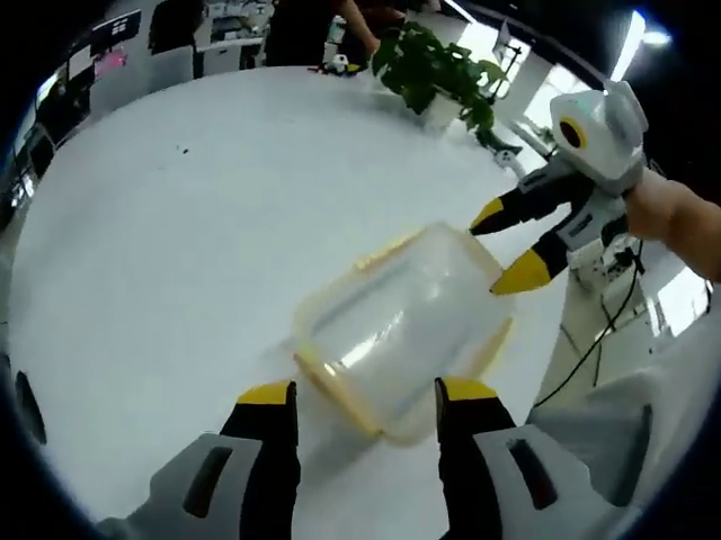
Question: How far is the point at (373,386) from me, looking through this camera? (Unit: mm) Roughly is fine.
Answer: Around 183 millimetres

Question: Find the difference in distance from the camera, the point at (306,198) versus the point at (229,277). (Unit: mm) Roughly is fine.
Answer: Around 80 millimetres

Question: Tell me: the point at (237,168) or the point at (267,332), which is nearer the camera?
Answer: The point at (267,332)

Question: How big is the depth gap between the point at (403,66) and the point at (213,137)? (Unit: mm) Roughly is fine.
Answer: Around 127 millimetres

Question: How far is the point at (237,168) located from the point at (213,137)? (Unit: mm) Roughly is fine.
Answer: Around 120 millimetres

